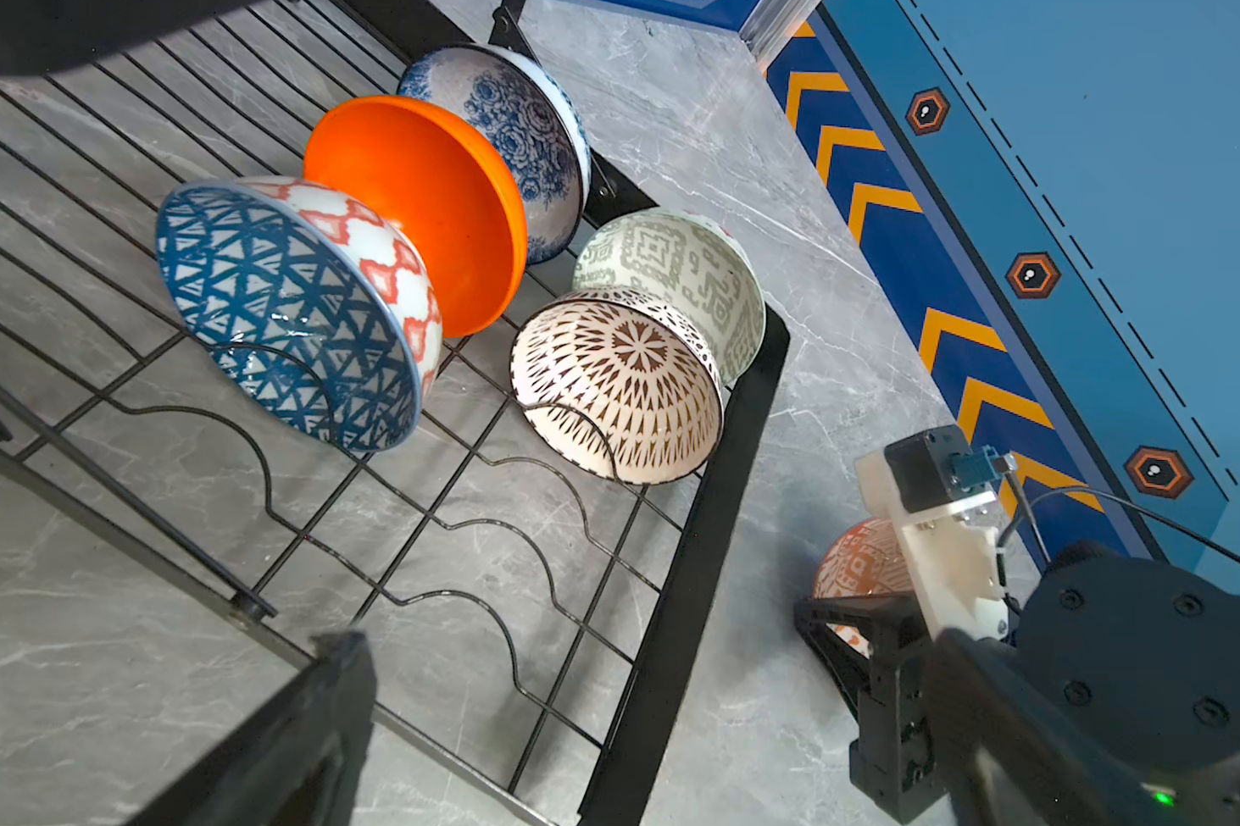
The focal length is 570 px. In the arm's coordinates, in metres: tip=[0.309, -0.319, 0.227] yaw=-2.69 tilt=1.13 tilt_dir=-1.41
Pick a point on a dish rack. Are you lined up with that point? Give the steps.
Dish rack: at (458, 544)
Spot straight below the gripper: (393, 713)
Gap right in the picture ≈ 0.015 m
Gap up in the picture ≈ 0.068 m
Picture right, in the arm's axes = (cos(yaw), sin(yaw)) = (cos(-2.69), sin(-2.69)) = (-0.900, -0.436)
Picture up, in the arm's axes = (-sin(yaw), cos(yaw)) = (0.436, -0.900)
Move = gap right · picture right + gap up · picture up = 0.015 · (-0.900, -0.436) + 0.068 · (0.436, -0.900) = (0.016, -0.068) m
Goal = tip + move = (0.309, -0.319) + (0.016, -0.068) = (0.325, -0.387) m
Length of the move = √(0.016² + (-0.068)²) = 0.070 m
Lined up (within 0.02 m)? 0.070 ≥ 0.02, so no
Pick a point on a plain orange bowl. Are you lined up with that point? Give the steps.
Plain orange bowl: at (396, 152)
Spot straight below the gripper: (393, 713)
Gap right in the picture ≈ -0.062 m
Gap up in the picture ≈ 0.208 m
Picture right, in the arm's axes = (cos(yaw), sin(yaw)) = (cos(-2.69), sin(-2.69)) = (-0.900, -0.436)
Picture up, in the arm's axes = (-sin(yaw), cos(yaw)) = (0.436, -0.900)
Move = gap right · picture right + gap up · picture up = -0.062 · (-0.900, -0.436) + 0.208 · (0.436, -0.900) = (0.146, -0.160) m
Goal = tip + move = (0.309, -0.319) + (0.146, -0.160) = (0.455, -0.479) m
Length of the move = √(0.146² + (-0.160)²) = 0.217 m
Lined up (within 0.02 m)? 0.217 ≥ 0.02, so no
